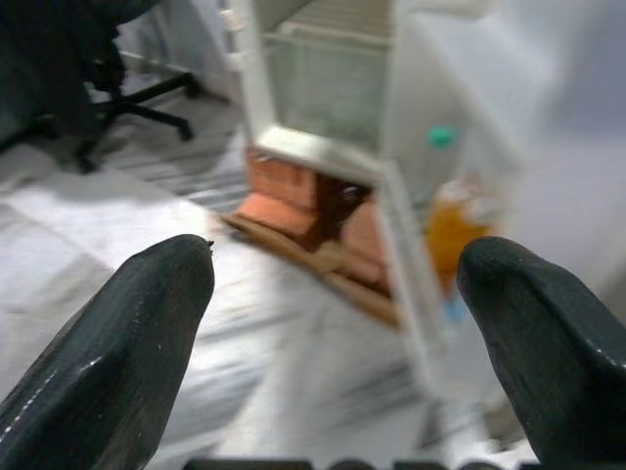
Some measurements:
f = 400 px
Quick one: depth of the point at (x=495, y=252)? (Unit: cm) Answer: 9.1
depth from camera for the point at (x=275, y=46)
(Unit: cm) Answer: 80.8
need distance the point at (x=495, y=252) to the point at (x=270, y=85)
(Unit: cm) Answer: 87.4
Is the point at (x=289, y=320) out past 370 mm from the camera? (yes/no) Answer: Yes
